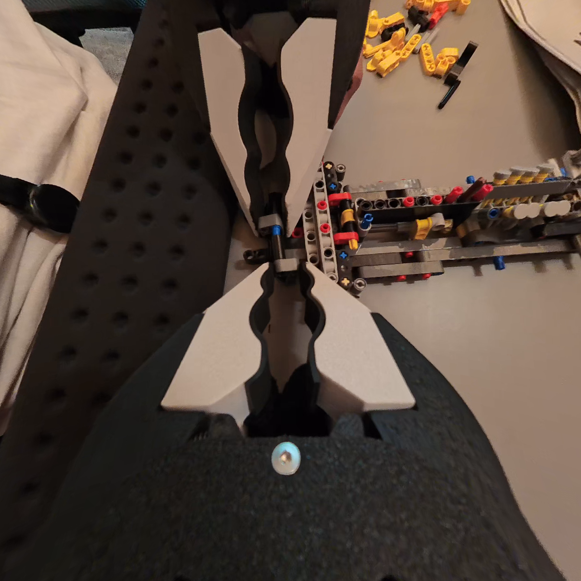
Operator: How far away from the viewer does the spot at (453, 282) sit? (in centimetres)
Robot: Approximately 16.7 centimetres.
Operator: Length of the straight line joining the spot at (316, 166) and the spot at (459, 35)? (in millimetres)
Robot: Approximately 230 millimetres.
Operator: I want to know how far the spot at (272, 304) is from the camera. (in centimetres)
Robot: Approximately 16.3 centimetres.
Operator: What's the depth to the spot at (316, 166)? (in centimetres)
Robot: Approximately 13.7 centimetres.
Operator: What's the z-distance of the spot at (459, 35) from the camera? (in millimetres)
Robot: Approximately 221 millimetres.
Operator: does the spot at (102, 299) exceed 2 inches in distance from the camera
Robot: Yes.
